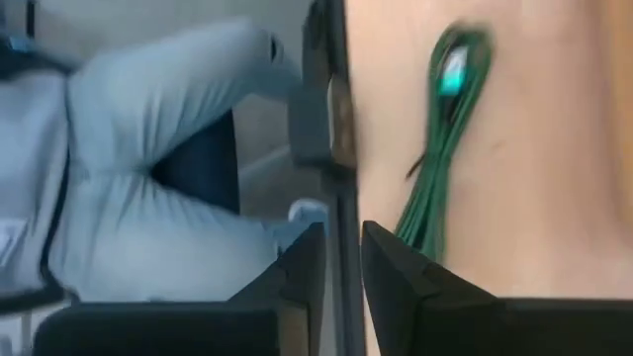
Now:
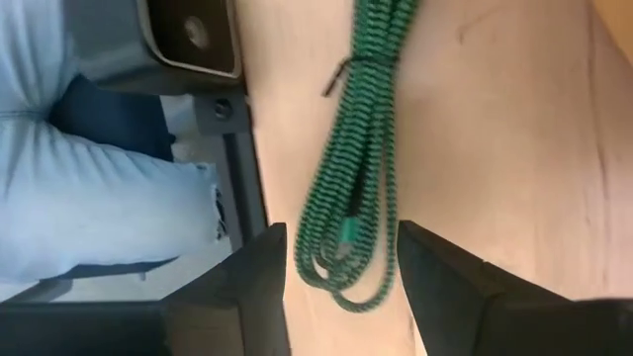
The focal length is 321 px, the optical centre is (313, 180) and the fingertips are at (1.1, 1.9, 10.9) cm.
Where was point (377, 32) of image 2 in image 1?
[442, 139]
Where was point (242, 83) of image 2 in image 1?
[354, 167]
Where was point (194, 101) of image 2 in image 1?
[323, 175]
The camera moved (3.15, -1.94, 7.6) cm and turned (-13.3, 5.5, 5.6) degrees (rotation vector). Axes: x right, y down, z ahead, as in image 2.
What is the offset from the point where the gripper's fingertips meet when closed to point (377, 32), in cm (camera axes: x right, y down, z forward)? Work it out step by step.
Same point in image 1: (442, 139)
Lens distortion: small
Without the rotation = (442, 139) rotated by (13.3, -5.5, -5.6) degrees = (406, 51)
Parallax in x = 406 - 377 = 29 px
Pixels from centre = 406 - 313 = 93 px
Depth = (focal length * move right - pixels from centre * move ahead) / parallax = (321 * 3.15 - 93 * 7.6) / 29 = (1011.15 - 706.8) / 29 = 304.35 / 29 = 10.5 cm
Right of the camera = (x - centre x) * depth / focal length = (377 - 313) * 10.5 / 321 = 2.1 cm
Down from the camera = (y - centre y) * depth / focal length = (32 - 180) * 10.5 / 321 = -4.8 cm
From the fingertips = (right, down, depth) - fingertips = (2.1, -4.8, 10.5) - (1.1, 1.9, 10.9) = (1.0, -6.7, -0.4) cm
If I closed now, would that point be between the fingertips? no
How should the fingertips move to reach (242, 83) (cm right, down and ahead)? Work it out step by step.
Same point in image 1: (354, 167)
Lens distortion: small
Without the rotation = (354, 167) rotated by (13.3, -5.5, -5.6) degrees = (319, 88)
Parallax in x = 319 - 242 = 77 px
Pixels from centre = 319 - 313 = 6 px
Depth = (focal length * move right - pixels from centre * move ahead) / parallax = (321 * 3.15 - 6 * 7.6) / 77 = (1011.15 - 45.6) / 77 = 965.55 / 77 = 12.5 cm
Right of the camera = (x - centre x) * depth / focal length = (242 - 313) * 12.5 / 321 = -2.8 cm
Down from the camera = (y - centre y) * depth / focal length = (83 - 180) * 12.5 / 321 = -3.8 cm
From the fingertips = (right, down, depth) - fingertips = (-2.8, -3.8, 12.5) - (1.1, 1.9, 10.9) = (-3.9, -5.7, 1.6) cm
If I closed now, would that point be between the fingertips? no
